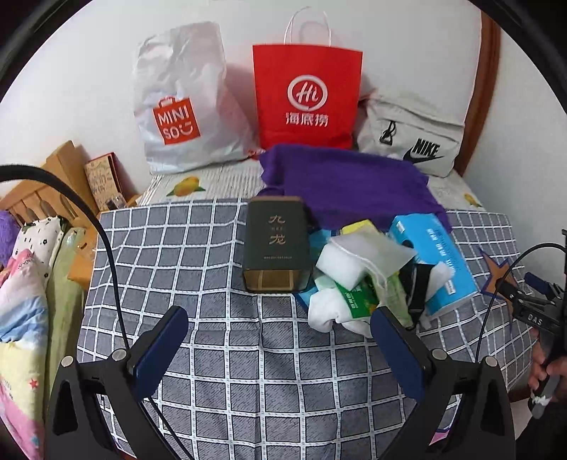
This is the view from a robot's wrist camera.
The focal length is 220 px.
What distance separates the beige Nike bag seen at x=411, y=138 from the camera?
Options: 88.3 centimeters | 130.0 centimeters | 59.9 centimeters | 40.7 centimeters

40.7 centimeters

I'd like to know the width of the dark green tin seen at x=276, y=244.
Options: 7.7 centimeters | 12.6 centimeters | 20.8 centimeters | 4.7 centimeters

7.7 centimeters

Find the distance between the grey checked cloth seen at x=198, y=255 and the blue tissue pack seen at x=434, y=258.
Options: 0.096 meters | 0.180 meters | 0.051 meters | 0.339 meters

0.339 meters

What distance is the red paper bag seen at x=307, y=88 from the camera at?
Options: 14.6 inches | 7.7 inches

14.6 inches

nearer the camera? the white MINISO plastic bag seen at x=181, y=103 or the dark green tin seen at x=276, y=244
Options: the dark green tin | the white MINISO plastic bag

the dark green tin

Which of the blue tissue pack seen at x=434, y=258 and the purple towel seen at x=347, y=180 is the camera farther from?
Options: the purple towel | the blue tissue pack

the purple towel

